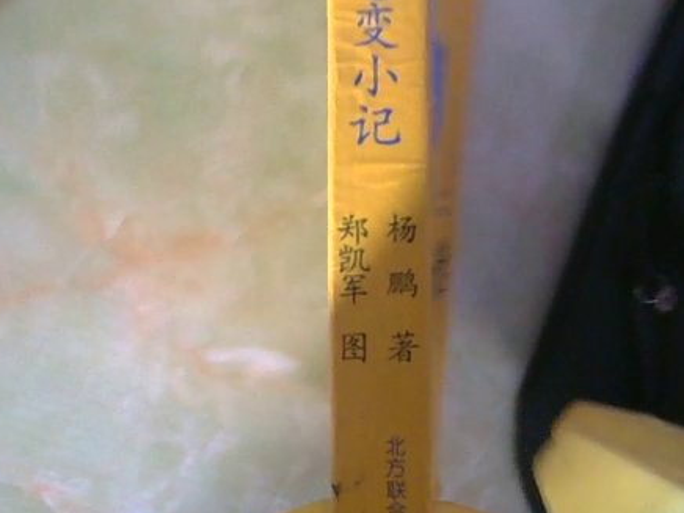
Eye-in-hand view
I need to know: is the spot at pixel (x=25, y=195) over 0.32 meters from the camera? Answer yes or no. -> No
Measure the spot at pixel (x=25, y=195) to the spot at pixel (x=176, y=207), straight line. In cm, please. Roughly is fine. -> Approximately 4 centimeters
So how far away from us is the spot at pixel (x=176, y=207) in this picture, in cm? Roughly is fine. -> Approximately 17 centimeters
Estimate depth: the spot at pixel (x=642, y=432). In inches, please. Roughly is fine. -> Approximately 7 inches
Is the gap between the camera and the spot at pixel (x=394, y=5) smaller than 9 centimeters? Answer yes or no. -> Yes
